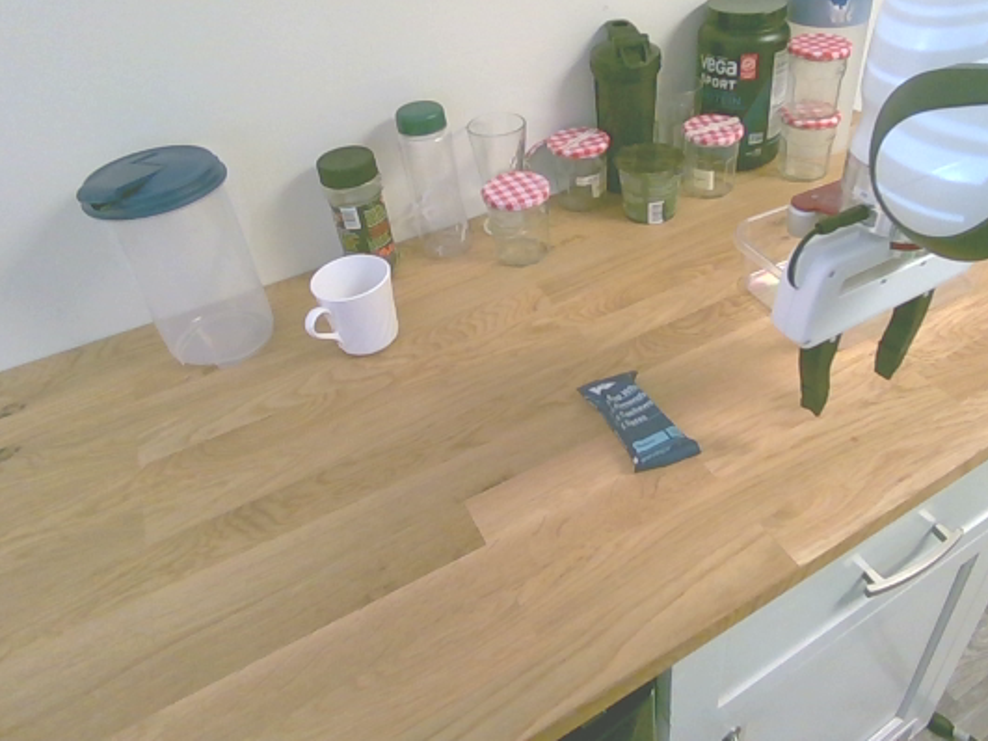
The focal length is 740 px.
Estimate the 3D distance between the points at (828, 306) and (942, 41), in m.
0.182
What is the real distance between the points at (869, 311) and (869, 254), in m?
0.058
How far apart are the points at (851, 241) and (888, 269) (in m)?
0.053
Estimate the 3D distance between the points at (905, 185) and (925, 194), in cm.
1.2
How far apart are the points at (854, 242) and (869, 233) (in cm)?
1.9
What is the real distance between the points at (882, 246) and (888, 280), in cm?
3.8
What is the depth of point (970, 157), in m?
0.348
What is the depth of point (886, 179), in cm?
39.1
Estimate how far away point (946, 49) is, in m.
0.434
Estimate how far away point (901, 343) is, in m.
0.622
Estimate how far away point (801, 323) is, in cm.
51.6
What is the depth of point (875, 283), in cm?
53.5
